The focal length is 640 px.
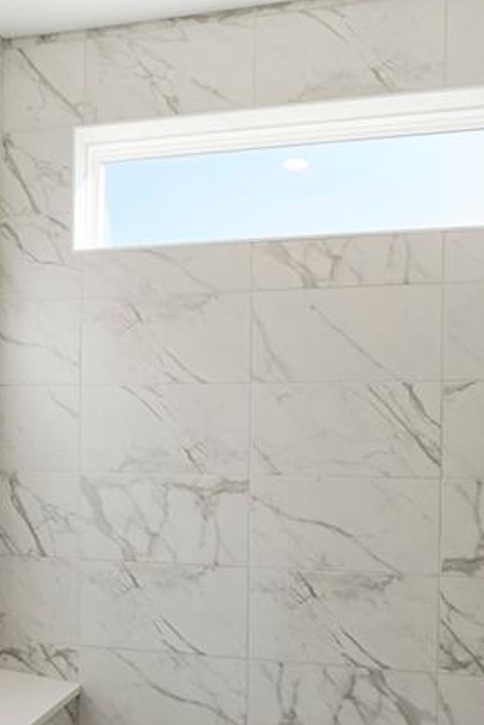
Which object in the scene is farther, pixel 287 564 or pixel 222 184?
pixel 222 184

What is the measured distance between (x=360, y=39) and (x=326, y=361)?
984 mm

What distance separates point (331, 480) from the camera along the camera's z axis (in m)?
1.92

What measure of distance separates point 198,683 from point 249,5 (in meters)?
2.15

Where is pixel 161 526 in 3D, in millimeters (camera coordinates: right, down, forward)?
(-263, 539, 2003)

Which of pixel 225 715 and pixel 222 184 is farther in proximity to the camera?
pixel 222 184

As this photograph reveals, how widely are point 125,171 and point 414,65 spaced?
0.99m

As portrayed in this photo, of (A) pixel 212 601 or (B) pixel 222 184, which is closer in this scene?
(A) pixel 212 601

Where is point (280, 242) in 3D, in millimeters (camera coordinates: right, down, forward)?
(118, -357, 2066)

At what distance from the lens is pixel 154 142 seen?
91.6 inches

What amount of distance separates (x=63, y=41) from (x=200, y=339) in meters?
1.13

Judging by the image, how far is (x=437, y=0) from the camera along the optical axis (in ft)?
6.89

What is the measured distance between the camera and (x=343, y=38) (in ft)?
7.03

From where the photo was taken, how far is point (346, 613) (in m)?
1.85

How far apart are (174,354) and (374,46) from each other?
3.64 ft

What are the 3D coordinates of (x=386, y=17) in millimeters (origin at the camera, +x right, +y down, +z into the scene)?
(433, -1016, 2126)

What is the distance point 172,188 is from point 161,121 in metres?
0.20

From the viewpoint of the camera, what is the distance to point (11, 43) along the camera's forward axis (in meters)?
2.37

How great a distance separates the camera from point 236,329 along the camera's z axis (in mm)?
2049

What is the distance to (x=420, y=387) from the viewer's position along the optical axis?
6.27ft

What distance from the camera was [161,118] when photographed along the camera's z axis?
2220 mm
